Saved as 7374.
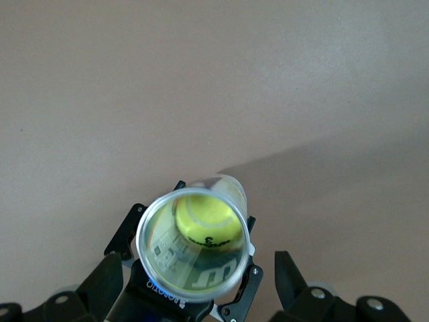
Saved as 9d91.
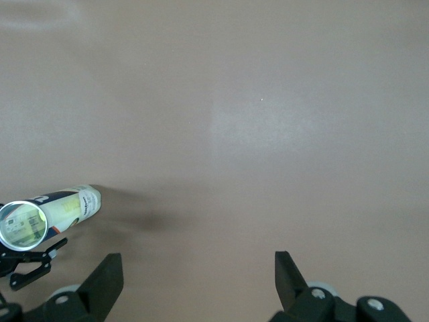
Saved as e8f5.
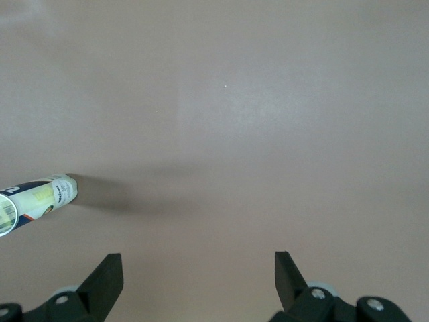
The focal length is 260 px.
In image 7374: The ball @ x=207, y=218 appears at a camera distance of 21.2 cm.
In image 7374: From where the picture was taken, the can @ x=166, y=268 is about 17.1 cm away.
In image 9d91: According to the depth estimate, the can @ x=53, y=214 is 39.9 cm from the camera.
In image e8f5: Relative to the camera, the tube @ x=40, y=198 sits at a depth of 47.7 cm.
